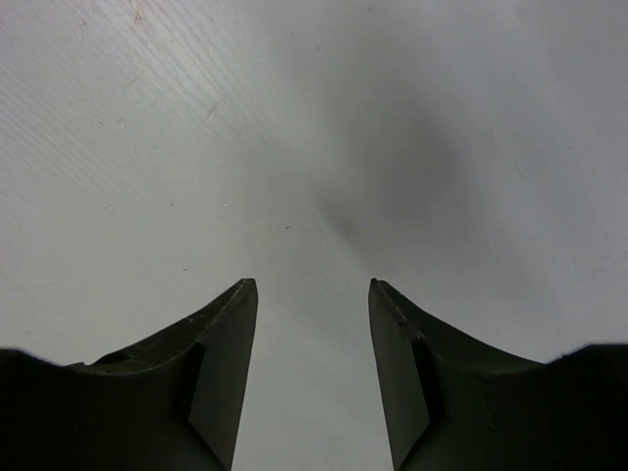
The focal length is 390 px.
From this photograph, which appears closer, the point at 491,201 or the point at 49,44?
the point at 49,44

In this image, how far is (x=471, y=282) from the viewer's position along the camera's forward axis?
226 mm

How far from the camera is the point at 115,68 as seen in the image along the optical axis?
170 mm

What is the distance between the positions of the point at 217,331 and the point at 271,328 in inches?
6.36

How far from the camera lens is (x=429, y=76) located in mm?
168

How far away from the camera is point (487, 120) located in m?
0.177

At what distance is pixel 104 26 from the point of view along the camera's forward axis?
16.2 centimetres

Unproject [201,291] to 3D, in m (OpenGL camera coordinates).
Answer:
(-0.067, -0.036, -0.237)

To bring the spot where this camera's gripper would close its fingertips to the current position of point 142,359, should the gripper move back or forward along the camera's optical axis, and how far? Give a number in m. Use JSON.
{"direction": "back", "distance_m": 0.077}

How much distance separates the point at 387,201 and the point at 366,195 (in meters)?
0.011

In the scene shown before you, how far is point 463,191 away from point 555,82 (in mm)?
61

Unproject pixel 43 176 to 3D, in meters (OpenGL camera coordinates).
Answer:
(-0.139, 0.030, -0.200)

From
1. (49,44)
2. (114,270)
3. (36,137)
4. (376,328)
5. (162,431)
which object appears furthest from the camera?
(114,270)

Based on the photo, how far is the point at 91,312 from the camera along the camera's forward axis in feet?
0.820

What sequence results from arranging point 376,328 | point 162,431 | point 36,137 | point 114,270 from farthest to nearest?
point 114,270
point 36,137
point 376,328
point 162,431

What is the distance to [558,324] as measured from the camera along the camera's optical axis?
241 millimetres

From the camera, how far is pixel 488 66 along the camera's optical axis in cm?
16.5

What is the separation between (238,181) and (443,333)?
13.7 centimetres

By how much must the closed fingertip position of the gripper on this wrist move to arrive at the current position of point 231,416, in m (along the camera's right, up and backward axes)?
(-0.023, -0.031, 0.040)

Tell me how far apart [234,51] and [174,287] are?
14.2 cm

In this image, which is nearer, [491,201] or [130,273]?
[491,201]

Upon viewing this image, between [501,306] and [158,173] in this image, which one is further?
[501,306]

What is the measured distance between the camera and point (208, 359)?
0.087 meters

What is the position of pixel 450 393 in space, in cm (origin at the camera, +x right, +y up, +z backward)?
(2.1, -2.4, -5.8)

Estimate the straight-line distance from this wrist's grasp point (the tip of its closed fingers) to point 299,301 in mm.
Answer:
92

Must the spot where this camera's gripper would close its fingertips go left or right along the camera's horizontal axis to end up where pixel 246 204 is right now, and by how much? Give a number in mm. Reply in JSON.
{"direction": "left", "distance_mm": 34}
